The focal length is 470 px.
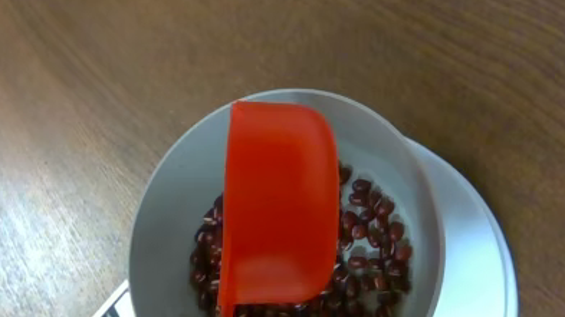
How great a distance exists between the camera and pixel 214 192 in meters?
0.211

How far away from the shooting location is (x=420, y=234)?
0.182 m

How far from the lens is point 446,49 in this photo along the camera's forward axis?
0.261 m

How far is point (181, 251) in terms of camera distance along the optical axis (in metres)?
0.201

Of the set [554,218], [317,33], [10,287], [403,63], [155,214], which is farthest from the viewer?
[10,287]

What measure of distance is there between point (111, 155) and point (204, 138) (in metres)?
0.155

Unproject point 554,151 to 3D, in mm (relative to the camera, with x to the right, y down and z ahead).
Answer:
(122, -3, 226)

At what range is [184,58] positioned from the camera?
12.91 inches

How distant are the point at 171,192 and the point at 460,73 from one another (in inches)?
6.33

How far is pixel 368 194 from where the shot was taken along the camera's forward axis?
0.665 feet

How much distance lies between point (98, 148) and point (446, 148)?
0.763ft

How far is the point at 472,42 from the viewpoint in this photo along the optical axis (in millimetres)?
257

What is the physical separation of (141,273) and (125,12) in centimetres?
25.8

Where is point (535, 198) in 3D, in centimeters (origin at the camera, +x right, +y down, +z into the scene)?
(11.2, 1.8, 22.2)

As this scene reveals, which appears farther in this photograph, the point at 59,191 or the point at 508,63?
the point at 59,191

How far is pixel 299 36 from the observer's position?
0.298m

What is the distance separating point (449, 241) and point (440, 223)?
0.144 feet

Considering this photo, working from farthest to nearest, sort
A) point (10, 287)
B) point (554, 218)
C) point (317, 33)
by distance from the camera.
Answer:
point (10, 287)
point (317, 33)
point (554, 218)

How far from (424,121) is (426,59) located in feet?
0.119

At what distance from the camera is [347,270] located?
0.195m

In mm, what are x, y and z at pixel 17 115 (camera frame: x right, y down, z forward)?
(-227, -37, 378)

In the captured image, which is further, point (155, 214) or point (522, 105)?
point (522, 105)

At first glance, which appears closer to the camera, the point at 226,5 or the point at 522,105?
the point at 522,105
